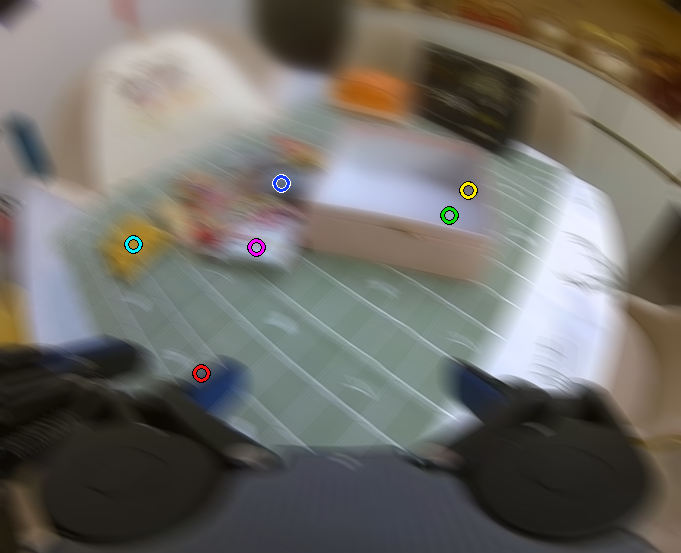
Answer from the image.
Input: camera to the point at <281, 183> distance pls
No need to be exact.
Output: Close to 392 millimeters.
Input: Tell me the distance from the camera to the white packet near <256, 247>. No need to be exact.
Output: I'd say 332 millimeters.
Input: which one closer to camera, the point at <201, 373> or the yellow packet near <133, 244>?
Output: The point at <201, 373> is in front.
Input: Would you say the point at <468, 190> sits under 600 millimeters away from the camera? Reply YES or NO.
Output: YES
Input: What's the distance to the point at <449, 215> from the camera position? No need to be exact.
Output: Its depth is about 394 millimeters.
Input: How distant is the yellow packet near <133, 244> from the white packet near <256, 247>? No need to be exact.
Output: It's about 182 millimeters.
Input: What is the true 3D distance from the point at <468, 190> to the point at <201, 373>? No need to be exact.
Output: Just about 418 millimeters.
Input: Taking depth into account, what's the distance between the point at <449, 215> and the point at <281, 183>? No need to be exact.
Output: Looks like 223 millimeters.
